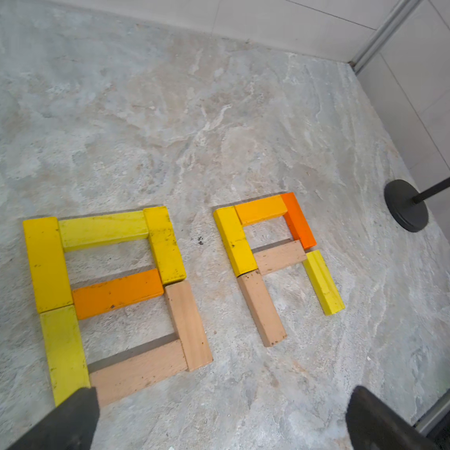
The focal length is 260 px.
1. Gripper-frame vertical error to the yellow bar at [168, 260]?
The gripper's vertical error to the yellow bar at [168, 260], expressed in its own frame, is 2.4 in down.
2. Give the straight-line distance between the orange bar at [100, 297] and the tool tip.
Distance is 8.1 in.
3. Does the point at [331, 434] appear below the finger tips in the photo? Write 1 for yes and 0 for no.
1.
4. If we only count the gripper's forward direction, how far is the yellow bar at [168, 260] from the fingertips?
Approx. 7.9 in.
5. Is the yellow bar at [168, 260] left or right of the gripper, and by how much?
Roughly 2.4 in to the left for the yellow bar at [168, 260].
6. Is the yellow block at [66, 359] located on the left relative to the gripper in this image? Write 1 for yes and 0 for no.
1
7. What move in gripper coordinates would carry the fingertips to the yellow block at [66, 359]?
The TCP reaches the yellow block at [66, 359] after a tool-frame translation of 5.4 in to the left, 4.0 in down and 4.1 in forward.
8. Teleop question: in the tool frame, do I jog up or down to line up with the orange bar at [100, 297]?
To aim directly at the orange bar at [100, 297], the end effector must shift, in its own frame, down.
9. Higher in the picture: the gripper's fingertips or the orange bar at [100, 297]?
The orange bar at [100, 297] is higher in the picture.
